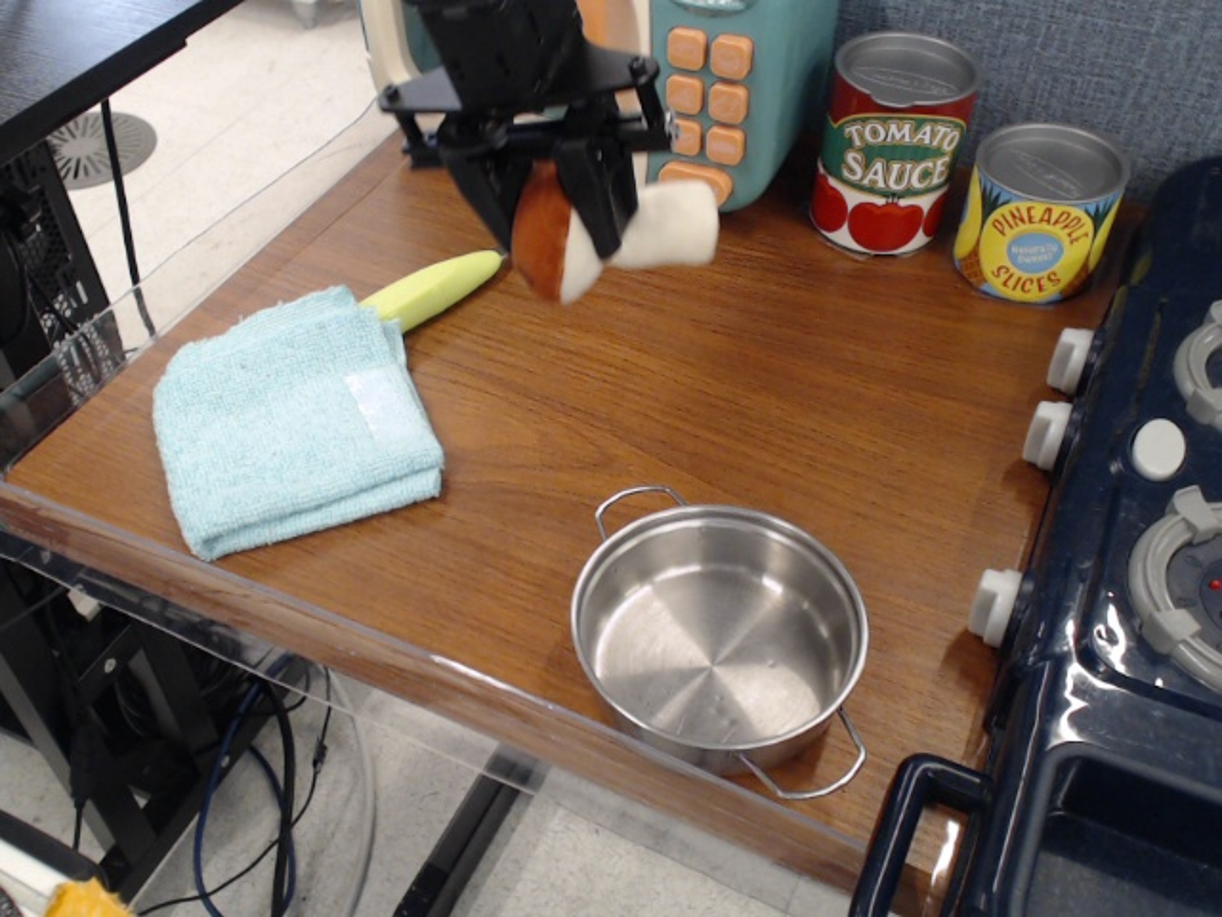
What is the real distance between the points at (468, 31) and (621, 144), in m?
0.06
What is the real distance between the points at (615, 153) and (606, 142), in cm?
0.5
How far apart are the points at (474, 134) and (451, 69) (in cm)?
3.2
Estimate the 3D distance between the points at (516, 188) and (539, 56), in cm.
5.8
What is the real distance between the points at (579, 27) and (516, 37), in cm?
4.1
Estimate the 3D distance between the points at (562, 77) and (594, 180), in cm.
3.4
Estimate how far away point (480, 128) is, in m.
0.40
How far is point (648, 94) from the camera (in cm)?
35.9
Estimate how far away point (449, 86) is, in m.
0.39
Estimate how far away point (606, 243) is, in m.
0.40
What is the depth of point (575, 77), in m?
0.36
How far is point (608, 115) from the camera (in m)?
0.38
